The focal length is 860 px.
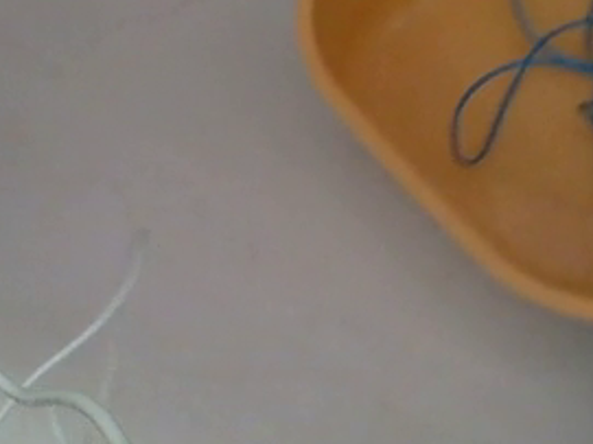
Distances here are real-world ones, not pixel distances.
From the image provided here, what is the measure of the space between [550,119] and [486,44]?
3.7 cm

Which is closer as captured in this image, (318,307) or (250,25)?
(318,307)

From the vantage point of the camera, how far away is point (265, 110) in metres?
0.35

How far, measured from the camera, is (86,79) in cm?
36.1

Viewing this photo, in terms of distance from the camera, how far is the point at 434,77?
13.27 inches

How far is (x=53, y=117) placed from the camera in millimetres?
359

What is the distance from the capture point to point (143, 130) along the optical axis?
352 mm

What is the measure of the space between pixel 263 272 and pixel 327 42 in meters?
0.09

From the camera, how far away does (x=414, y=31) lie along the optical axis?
0.34 m

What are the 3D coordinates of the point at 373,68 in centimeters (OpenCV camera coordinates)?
(2.8, -5.8, 33.8)

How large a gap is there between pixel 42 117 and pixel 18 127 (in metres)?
0.01

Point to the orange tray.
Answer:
(368, 101)

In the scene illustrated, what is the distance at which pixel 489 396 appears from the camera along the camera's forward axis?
0.31m

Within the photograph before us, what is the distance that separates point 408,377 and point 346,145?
3.54 inches

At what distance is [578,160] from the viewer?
32.2cm

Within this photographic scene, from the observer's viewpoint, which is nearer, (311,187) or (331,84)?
(331,84)

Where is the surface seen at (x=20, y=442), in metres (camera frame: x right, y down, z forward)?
(-0.108, 0.087, 0.324)

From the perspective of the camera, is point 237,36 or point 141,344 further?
point 237,36
